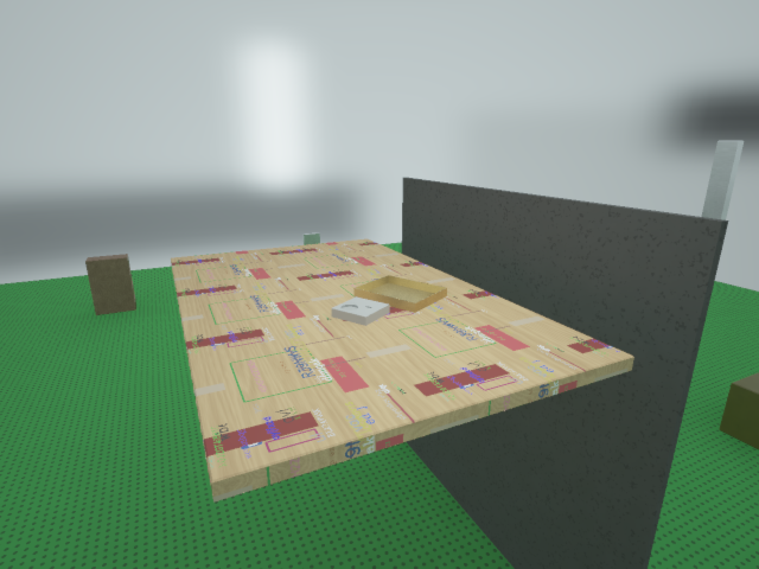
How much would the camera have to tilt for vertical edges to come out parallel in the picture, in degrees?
17 deg.
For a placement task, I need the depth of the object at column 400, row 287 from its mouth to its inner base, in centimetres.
2.1 cm.
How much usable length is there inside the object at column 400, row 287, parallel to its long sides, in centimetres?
17.4 cm.
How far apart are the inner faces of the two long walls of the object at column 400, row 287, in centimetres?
13.7 cm.
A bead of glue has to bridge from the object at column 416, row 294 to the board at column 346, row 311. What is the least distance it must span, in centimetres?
3.5 cm.
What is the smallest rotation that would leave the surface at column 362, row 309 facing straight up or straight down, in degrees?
3 deg.
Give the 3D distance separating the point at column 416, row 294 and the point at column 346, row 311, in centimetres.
22.9 cm.
